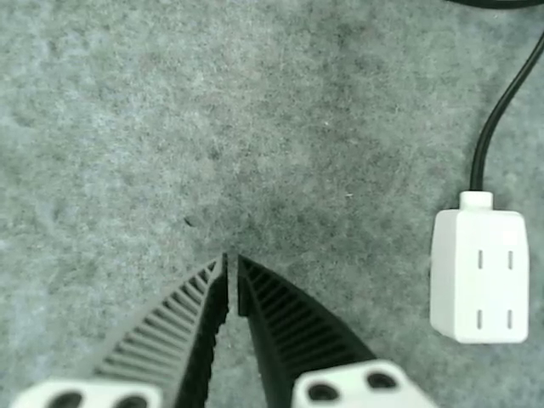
Guess the length of the white outlet socket. Measure in cm. A rough figure will do. around 6 cm
Give me the range from the camera to the white outlet socket. Measure in cm. A rough figure will do. around 14 cm
